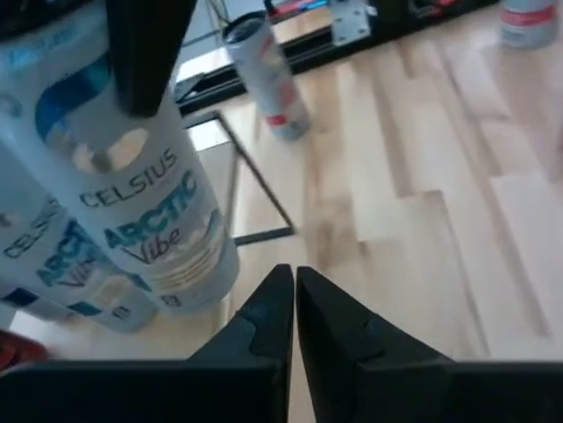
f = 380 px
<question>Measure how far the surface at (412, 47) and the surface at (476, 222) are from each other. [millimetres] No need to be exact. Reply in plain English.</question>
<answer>The distance of the surface at (412, 47) from the surface at (476, 222) is about 291 mm.</answer>
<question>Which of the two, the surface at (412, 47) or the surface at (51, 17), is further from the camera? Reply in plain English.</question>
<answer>Out of the surface at (412, 47) and the surface at (51, 17), the one further from the camera is the surface at (412, 47).</answer>
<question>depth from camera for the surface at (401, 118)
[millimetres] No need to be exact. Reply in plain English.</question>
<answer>The scene depth at the surface at (401, 118) is 466 mm.</answer>
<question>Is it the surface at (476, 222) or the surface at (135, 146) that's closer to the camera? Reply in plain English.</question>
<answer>In the comparison between the surface at (476, 222) and the surface at (135, 146), the closer to the camera is the surface at (135, 146).</answer>
